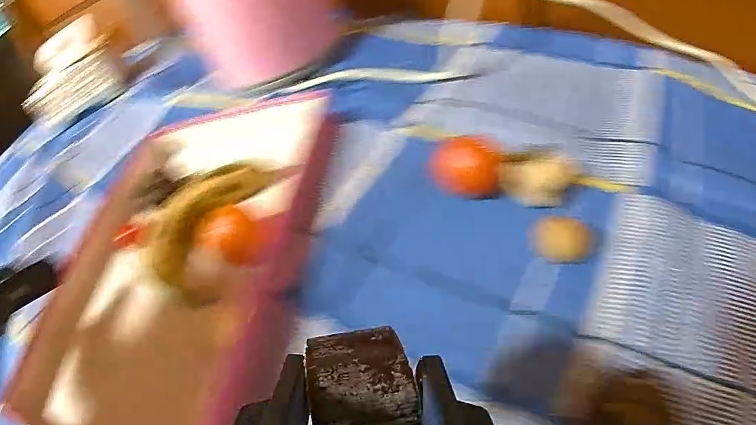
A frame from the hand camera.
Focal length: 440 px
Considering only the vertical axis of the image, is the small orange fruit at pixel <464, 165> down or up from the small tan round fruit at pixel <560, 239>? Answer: Up.
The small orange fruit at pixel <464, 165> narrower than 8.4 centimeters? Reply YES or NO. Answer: YES.
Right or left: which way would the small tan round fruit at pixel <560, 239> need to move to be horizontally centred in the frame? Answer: Left.
